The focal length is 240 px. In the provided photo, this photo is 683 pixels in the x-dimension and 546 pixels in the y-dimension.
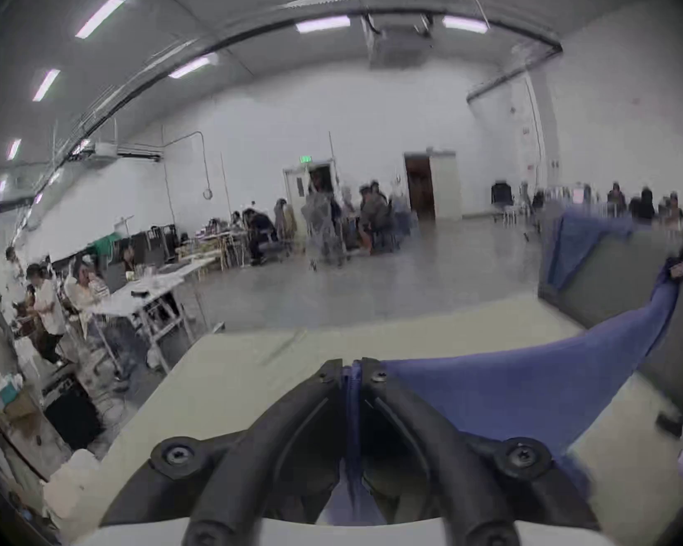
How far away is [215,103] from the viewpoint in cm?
546.7

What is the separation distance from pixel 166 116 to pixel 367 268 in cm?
864.0

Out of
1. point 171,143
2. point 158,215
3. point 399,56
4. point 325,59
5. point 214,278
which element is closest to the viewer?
point 399,56

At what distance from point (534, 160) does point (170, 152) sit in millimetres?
11843

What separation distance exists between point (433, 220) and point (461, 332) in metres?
6.361

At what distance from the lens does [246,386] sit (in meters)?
0.841

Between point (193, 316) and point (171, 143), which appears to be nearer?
point (193, 316)

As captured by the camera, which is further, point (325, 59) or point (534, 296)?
point (325, 59)

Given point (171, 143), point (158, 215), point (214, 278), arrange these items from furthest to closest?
point (158, 215) → point (171, 143) → point (214, 278)

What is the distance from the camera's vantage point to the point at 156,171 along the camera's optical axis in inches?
244.22

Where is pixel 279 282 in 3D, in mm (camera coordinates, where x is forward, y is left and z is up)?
(3549, 954, -158)

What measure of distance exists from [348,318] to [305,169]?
530.8 centimetres

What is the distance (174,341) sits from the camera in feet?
6.879

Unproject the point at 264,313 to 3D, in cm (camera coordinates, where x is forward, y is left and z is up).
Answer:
(264.3, 90.2, -48.5)

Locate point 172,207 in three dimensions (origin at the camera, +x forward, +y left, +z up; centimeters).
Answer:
(668.2, 595.2, 218.6)

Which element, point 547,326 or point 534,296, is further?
point 534,296

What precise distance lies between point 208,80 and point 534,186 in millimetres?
10279

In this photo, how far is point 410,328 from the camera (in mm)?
1104

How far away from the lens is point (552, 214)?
0.854 m

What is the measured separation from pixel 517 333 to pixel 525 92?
26.157ft

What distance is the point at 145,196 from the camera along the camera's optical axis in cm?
648.7

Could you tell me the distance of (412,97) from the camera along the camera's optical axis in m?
5.351

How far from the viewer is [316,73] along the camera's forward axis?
17.019ft
